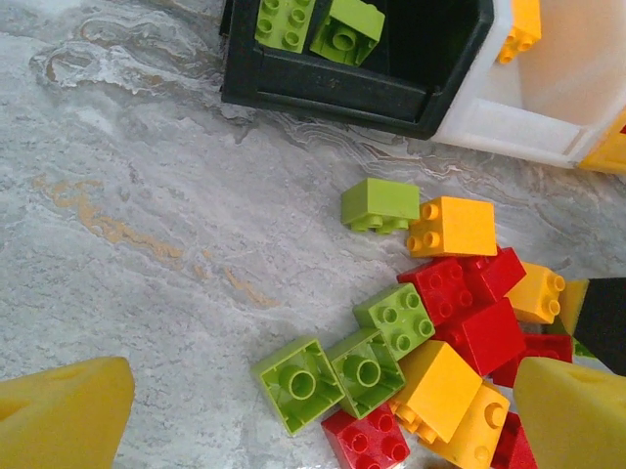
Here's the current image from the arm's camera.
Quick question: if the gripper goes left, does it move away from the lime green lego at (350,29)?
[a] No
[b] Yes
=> b
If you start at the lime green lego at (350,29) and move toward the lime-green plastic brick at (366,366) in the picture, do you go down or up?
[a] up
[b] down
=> b
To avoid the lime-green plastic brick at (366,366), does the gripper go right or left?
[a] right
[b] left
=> b
